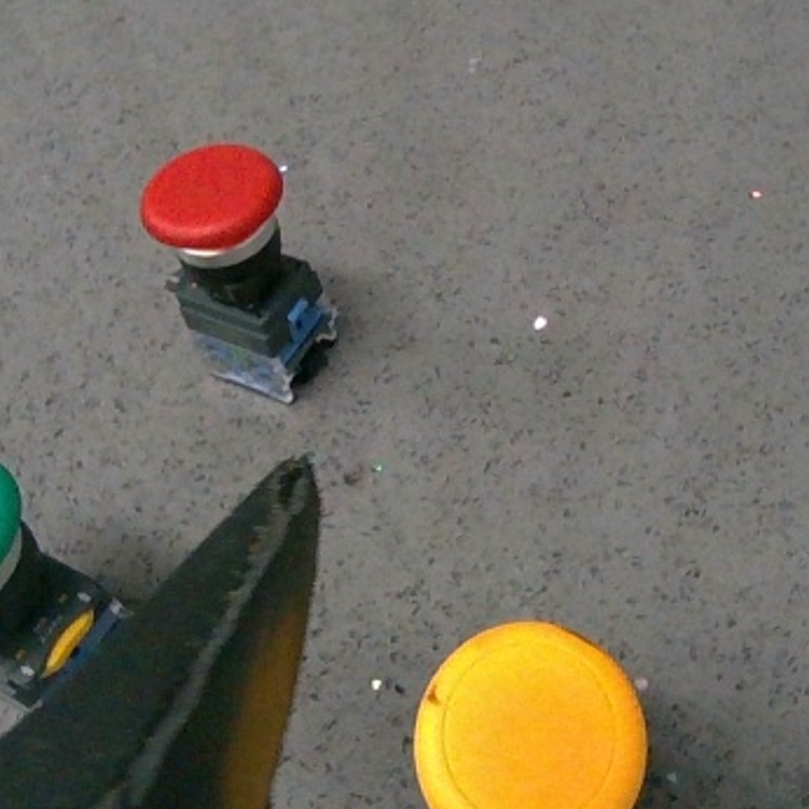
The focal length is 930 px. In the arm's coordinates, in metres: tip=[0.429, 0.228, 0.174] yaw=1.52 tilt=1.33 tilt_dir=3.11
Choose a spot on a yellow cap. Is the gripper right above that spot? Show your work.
Yellow cap: pixel (534, 728)
Where the gripper would land: (560, 728)
Gap right in the image ~ -0.004 m
Gap up in the image ~ 0.000 m
Image right, in the arm's axes = (cos(yaw), sin(yaw)) = (cos(1.52), sin(1.52)) = (0.051, 0.999)
Image up, in the arm's axes = (-sin(yaw), cos(yaw)) = (-0.999, 0.051)
Move = gap right * image right + gap up * image up = -0.004 * (0.051, 0.999) + 0.000 * (-0.999, 0.051) = (0.000, -0.004) m
Target = tip + move = (0.429, 0.228) + (0.000, -0.004) = (0.429, 0.224) m
Distance to move = sqrt(0.000**2 + (-0.004)**2) = 0.004 m
Lined up (within 0.02 m)? 0.004 < 0.02, so yes
